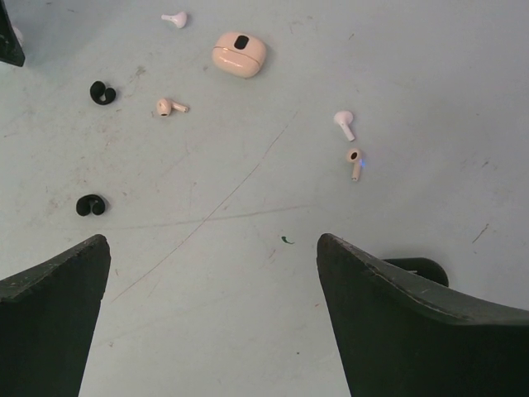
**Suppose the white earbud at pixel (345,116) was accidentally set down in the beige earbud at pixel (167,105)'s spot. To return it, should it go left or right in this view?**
Right

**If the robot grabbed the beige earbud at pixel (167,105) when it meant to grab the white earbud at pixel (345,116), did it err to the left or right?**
Left

